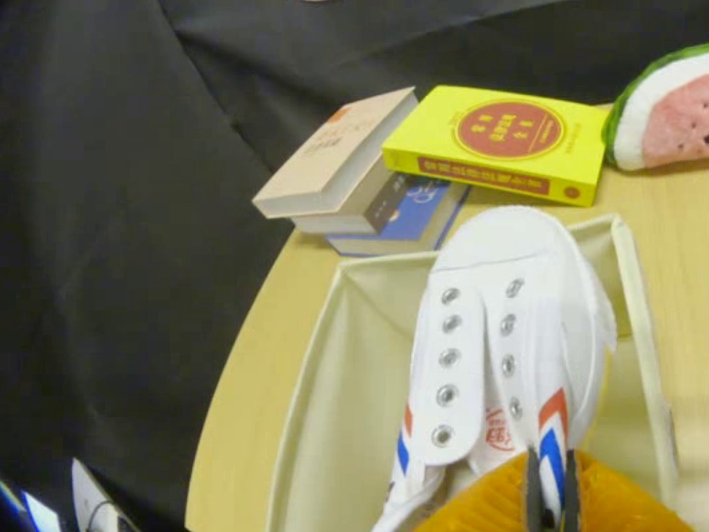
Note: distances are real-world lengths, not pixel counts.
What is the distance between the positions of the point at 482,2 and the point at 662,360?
0.677 m

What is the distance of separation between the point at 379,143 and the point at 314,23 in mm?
395

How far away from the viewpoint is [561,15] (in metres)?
0.531

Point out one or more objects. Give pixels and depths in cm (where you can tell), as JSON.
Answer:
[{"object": "white canvas lace-up shoe", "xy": [501, 350]}, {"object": "open cream-coloured rectangular storage box", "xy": [327, 404], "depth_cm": 26.5}, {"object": "red round emblem", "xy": [501, 143], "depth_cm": 46.7}]

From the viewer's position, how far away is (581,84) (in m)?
0.601

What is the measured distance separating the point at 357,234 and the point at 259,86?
562 mm

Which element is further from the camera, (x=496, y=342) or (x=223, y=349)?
(x=223, y=349)

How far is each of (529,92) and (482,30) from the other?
0.160 meters

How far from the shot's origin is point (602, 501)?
0.288ft

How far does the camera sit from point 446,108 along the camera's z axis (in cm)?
54.2

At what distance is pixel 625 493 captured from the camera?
3.45 inches

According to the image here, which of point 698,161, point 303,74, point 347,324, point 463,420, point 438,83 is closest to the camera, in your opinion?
point 463,420

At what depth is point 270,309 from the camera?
624 millimetres

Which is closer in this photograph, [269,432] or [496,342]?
[496,342]

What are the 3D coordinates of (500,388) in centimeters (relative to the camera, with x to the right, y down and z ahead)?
(4.9, 5.0, 14.1)

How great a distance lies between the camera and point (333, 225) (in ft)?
1.846

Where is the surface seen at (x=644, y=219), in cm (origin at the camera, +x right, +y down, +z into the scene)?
(29.0, -5.7, 36.4)

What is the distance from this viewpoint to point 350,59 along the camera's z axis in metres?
0.754
